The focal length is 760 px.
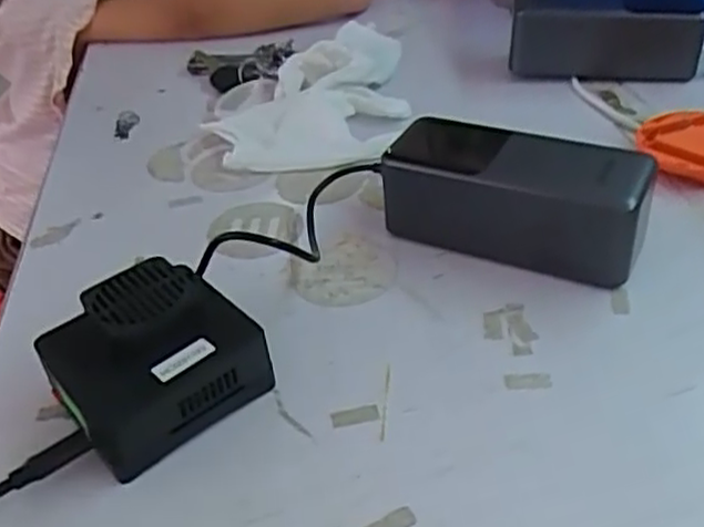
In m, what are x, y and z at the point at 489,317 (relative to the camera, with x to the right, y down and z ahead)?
(0.066, 0.026, 0.362)

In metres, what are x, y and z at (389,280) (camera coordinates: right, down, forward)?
(0.019, 0.009, 0.390)

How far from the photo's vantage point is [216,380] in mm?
310

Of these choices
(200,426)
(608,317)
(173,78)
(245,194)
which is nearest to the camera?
(200,426)

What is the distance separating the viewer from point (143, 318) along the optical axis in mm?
309

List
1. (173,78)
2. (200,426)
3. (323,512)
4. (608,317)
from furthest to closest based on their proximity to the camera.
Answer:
(173,78)
(608,317)
(200,426)
(323,512)

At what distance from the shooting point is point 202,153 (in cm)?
51.0

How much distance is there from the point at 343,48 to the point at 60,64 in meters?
0.276

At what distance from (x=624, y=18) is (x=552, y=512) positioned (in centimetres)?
38.5

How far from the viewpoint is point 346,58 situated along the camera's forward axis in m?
0.552

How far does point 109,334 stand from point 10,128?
0.558 m

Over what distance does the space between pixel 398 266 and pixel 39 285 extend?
0.655 feet

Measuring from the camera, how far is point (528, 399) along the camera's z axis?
0.320 meters

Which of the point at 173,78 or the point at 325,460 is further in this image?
the point at 173,78

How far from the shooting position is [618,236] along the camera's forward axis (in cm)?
35.6

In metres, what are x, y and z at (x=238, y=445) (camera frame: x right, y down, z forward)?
(-0.047, 0.075, 0.315)

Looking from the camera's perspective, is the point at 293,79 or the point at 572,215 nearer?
the point at 572,215

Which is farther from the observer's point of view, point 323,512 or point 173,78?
point 173,78

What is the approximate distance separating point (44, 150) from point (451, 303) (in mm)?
564

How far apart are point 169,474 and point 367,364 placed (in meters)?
0.098

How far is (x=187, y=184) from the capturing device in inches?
18.96

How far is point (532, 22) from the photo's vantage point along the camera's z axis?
55.3 cm

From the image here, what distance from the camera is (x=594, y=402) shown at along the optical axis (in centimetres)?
31.4
